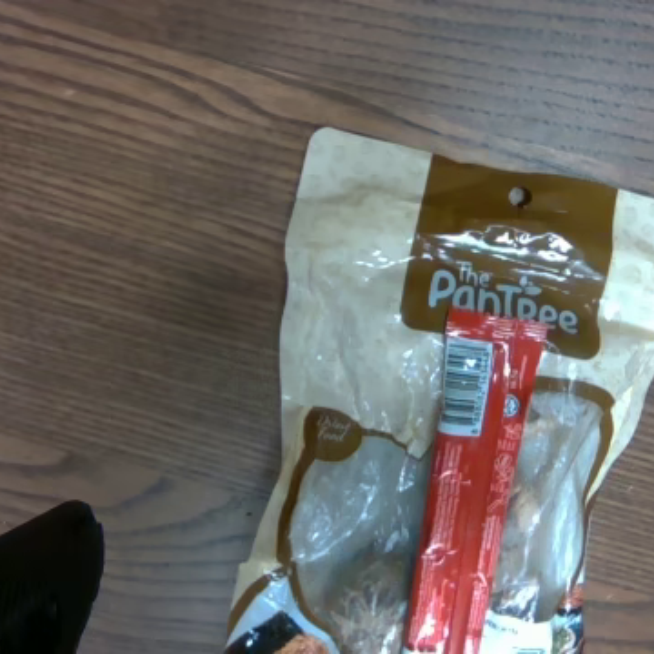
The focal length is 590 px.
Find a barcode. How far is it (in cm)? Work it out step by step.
Pixel: (467, 353)
Opposite edges: (461, 434), (470, 340)
Span in the image = √((470 − 461)² + (434 − 340)²) = 94 px
Actual span ≈ 3.2 cm
Depth = focal length × actual span ÷ span in the image = 590 × 3.2 ÷ 94 = 20.1 cm
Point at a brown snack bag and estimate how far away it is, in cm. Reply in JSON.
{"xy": [427, 233], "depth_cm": 20.2}
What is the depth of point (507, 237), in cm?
20.4
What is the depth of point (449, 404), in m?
0.198
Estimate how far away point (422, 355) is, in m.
0.200
